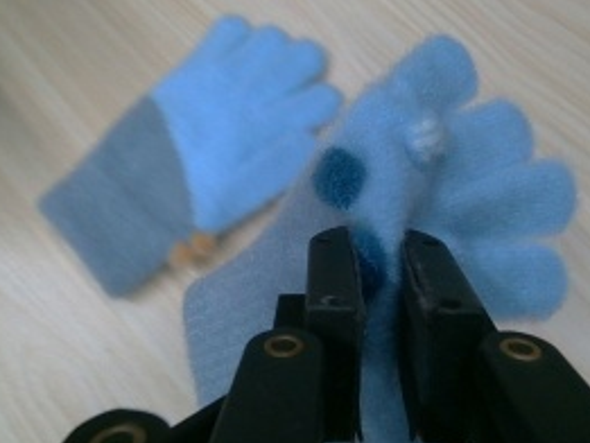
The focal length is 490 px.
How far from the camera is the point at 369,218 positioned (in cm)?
8.7

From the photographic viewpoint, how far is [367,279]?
0.086m

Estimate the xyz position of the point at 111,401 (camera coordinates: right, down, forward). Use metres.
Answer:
(-0.072, 0.071, 0.196)

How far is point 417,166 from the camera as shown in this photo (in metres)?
0.090

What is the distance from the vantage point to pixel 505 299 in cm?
9.9

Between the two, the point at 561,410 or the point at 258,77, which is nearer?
the point at 561,410

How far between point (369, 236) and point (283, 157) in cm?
12.6

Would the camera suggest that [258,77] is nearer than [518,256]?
No

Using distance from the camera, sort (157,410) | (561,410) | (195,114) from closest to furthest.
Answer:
(561,410), (157,410), (195,114)

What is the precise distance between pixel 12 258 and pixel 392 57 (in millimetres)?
189

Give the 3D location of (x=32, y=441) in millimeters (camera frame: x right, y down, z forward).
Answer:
(-101, 86, 194)

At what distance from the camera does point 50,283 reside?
210mm

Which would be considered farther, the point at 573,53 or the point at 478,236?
the point at 573,53

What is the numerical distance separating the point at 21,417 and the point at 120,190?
3.81 inches

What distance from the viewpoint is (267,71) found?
22.2 centimetres

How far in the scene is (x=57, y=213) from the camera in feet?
0.660

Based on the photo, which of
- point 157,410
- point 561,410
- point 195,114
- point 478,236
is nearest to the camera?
point 561,410

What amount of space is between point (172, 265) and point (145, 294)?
0.053 feet

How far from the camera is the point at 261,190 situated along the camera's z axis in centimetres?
20.4

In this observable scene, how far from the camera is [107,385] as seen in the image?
0.648 feet

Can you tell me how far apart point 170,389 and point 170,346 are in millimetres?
17

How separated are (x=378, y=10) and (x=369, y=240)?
183 mm

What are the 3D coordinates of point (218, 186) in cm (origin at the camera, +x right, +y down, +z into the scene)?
(-3.1, -1.4, 20.5)
